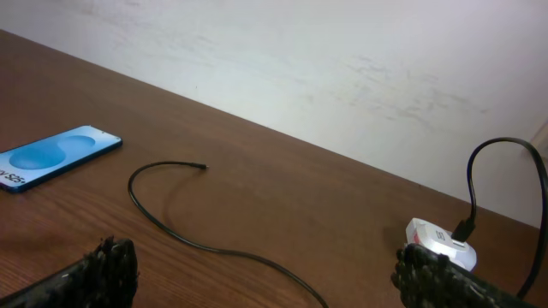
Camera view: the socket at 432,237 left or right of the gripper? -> Right.
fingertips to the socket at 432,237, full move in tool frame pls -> Right: 7.7 inches, down: 6.4 inches, forward: 7.7 inches.
